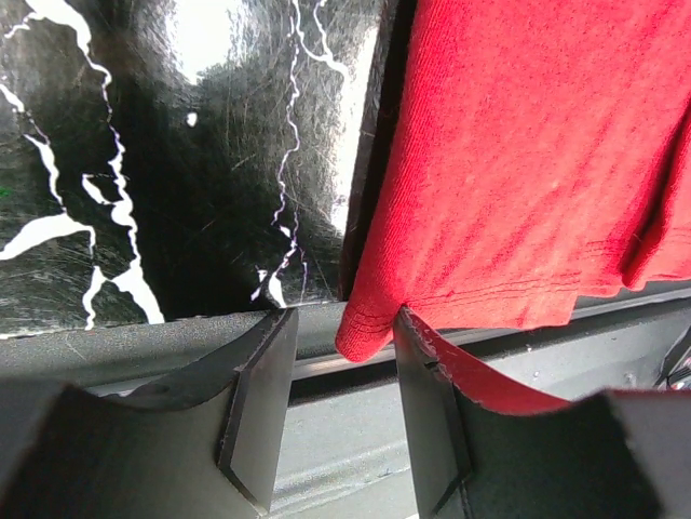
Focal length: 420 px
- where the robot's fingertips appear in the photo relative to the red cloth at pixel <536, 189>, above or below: below
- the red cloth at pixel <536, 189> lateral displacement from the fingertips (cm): 6.7 to the right
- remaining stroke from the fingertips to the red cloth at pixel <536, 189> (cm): 3.2
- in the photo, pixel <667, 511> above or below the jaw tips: below
